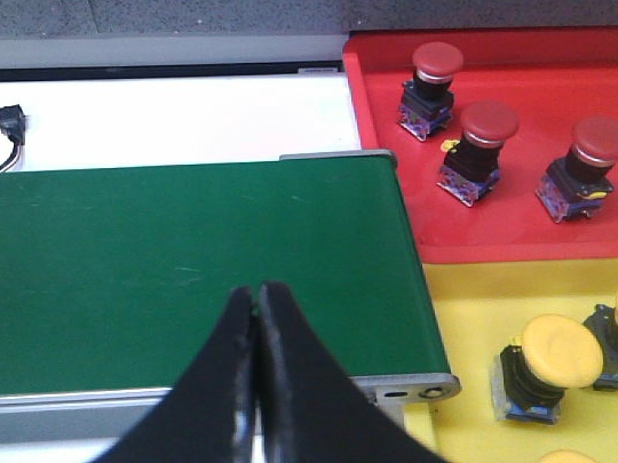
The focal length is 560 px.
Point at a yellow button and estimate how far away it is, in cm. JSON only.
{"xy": [562, 353], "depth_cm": 28.0}
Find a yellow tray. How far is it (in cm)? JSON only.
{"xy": [485, 302], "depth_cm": 37.9}
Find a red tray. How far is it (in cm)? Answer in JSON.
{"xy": [560, 77], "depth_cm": 52.4}
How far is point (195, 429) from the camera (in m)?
0.07
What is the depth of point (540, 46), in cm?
51.0
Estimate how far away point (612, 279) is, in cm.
37.3
